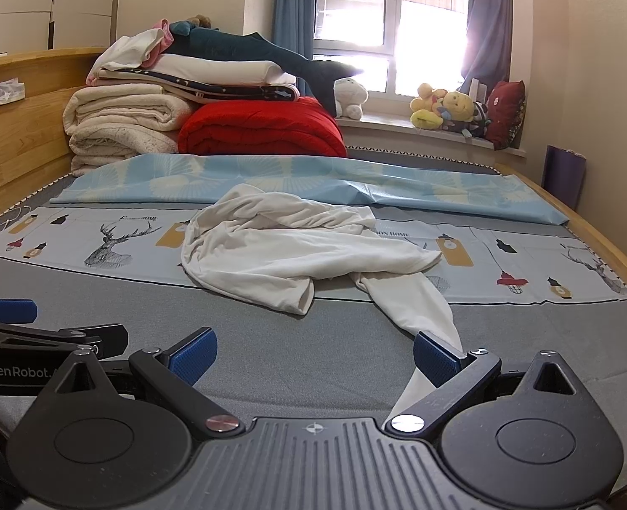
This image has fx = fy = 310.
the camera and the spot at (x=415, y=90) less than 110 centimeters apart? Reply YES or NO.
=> NO.
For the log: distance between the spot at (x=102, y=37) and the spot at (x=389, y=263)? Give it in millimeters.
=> Straight line: 1904 millimeters.
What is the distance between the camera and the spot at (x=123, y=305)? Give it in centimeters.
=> Close to 45.3 centimeters.
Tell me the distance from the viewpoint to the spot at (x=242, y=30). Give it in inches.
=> It's roughly 48.5 inches from the lens.
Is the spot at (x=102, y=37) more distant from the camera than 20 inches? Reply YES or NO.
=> YES.
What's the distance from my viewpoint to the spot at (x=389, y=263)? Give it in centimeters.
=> It's roughly 55.7 centimeters from the lens.
